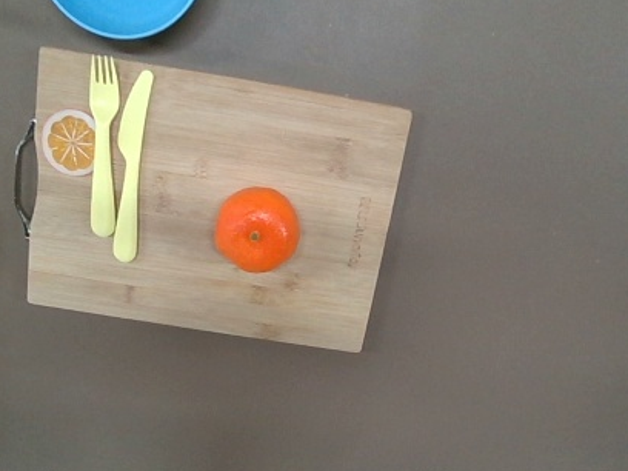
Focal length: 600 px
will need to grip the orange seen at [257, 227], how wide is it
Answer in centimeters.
7.1
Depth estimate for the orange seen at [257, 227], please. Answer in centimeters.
49.7
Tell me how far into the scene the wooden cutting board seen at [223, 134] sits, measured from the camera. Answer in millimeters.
532
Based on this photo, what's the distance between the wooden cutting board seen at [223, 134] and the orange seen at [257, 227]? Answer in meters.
0.097
